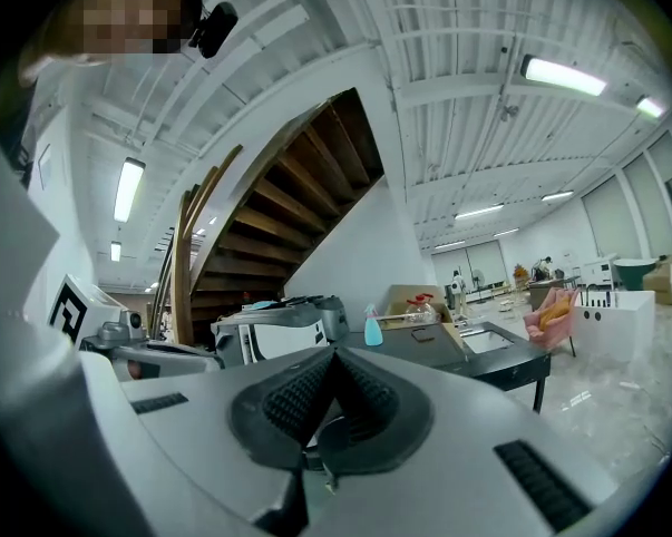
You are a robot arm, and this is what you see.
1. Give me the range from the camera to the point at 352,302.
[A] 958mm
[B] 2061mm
B
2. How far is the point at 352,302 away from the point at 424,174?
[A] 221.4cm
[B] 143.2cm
A
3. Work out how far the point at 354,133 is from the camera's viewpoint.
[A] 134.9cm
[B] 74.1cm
A
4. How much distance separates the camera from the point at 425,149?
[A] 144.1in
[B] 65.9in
B
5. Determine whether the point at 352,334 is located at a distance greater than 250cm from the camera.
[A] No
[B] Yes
A
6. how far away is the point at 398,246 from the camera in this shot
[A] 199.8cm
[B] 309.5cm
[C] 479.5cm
A
